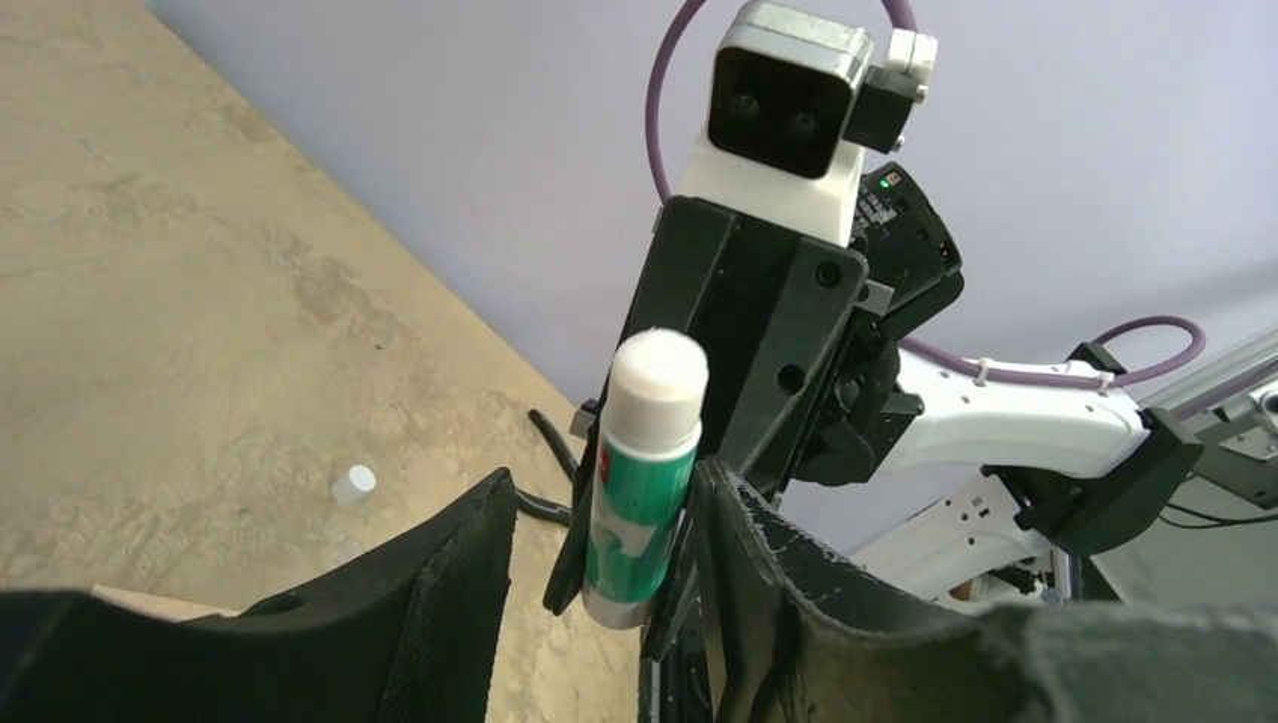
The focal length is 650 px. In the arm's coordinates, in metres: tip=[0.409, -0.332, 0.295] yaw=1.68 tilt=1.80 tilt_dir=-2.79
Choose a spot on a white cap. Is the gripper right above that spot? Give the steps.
White cap: at (659, 377)
Going straight down, the gripper lands: below the picture
Offset right in the picture ≈ -0.023 m
Offset up in the picture ≈ -0.025 m, ignoring height (the point only appears above the landing spot because of the viewpoint)
Picture right, in the arm's axes = (cos(yaw), sin(yaw)) = (cos(1.68), sin(1.68)) = (-0.109, 0.994)
Picture up, in the arm's axes = (-sin(yaw), cos(yaw)) = (-0.994, -0.109)
Move = offset right × picture right + offset up × picture up = -0.023 × (-0.109, 0.994) + (-0.025) × (-0.994, -0.109) = (0.027, -0.020) m
Goal = tip + move = (0.409, -0.332) + (0.027, -0.020) = (0.436, -0.352) m
Length of the move = √(0.027² + (-0.020)²) = 0.034 m
Lined up (within 0.02 m)? 0.034 ≥ 0.02, so no
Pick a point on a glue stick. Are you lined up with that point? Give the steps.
Glue stick: at (650, 420)
Going straight down, the gripper lands: below the picture
Offset right in the picture ≈ -0.018 m
Offset up in the picture ≈ -0.027 m, ignoring height (the point only appears above the landing spot because of the viewpoint)
Picture right, in the arm's axes = (cos(yaw), sin(yaw)) = (cos(1.68), sin(1.68)) = (-0.109, 0.994)
Picture up, in the arm's axes = (-sin(yaw), cos(yaw)) = (-0.994, -0.109)
Move = offset right × picture right + offset up × picture up = -0.018 × (-0.109, 0.994) + (-0.027) × (-0.994, -0.109) = (0.029, -0.015) m
Goal = tip + move = (0.409, -0.332) + (0.029, -0.015) = (0.438, -0.347) m
Length of the move = √(0.029² + (-0.015)²) = 0.033 m
Lined up (within 0.02 m)? 0.033 ≥ 0.02, so no
